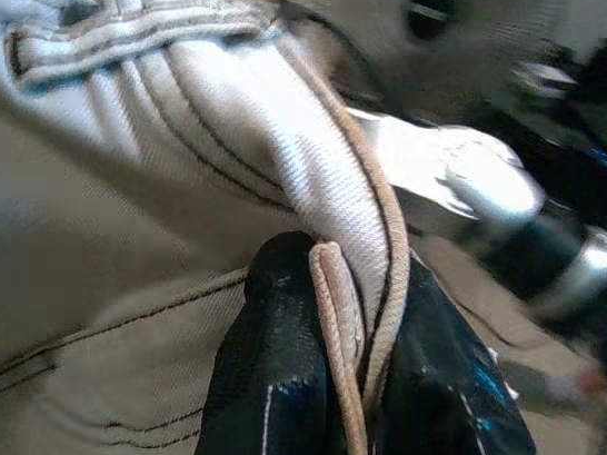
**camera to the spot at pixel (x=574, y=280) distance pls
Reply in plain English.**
The spot at pixel (x=574, y=280) appears at a camera distance of 23.2 cm.

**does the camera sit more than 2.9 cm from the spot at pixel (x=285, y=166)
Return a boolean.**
True

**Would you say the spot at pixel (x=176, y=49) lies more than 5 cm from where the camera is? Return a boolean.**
True

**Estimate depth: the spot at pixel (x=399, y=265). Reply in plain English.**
The spot at pixel (x=399, y=265) appears at a camera distance of 6.6 cm.

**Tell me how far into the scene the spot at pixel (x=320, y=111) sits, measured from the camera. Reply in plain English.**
Along the camera's viewing axis, the spot at pixel (x=320, y=111) is 7.2 cm out.

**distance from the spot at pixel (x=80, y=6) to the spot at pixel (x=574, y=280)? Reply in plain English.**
The distance separating the spot at pixel (x=80, y=6) and the spot at pixel (x=574, y=280) is roughly 24.4 cm.

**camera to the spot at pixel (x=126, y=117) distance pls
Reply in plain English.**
The spot at pixel (x=126, y=117) has a depth from the camera of 8.1 cm.

